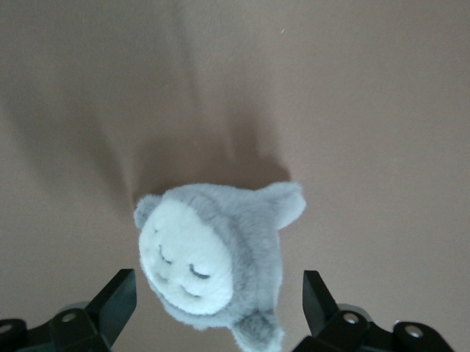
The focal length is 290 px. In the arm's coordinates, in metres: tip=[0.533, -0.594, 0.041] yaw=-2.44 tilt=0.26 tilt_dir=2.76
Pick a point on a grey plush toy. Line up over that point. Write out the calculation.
Grey plush toy: at (213, 264)
Where the gripper would land: (219, 286)
Gap right in the image ≈ -0.003 m
Gap up in the image ≈ 0.027 m
Image right, in the arm's axes = (cos(yaw), sin(yaw)) = (cos(-2.44), sin(-2.44)) = (-0.764, -0.645)
Image up, in the arm's axes = (-sin(yaw), cos(yaw)) = (0.645, -0.764)
Move = gap right · image right + gap up · image up = -0.003 · (-0.764, -0.645) + 0.027 · (0.645, -0.764) = (0.020, -0.019) m
Target = tip + move = (0.533, -0.594) + (0.020, -0.019) = (0.553, -0.613) m
Distance to move = √(0.020² + (-0.019)²) = 0.028 m
Already lined up (within 0.02 m)? 0.028 ≥ 0.02, so no
